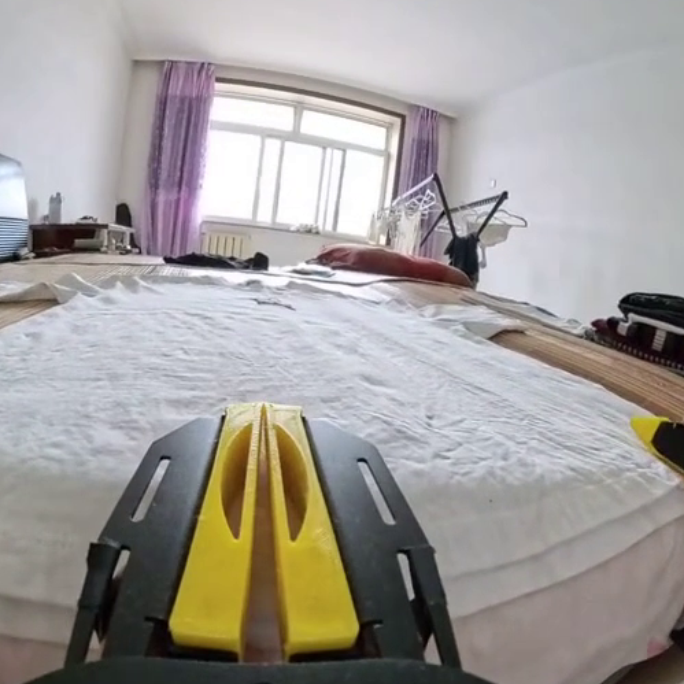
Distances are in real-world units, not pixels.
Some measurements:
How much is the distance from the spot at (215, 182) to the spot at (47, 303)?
5.09m
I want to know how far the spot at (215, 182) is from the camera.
5.00m
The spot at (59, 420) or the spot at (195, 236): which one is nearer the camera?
The spot at (59, 420)
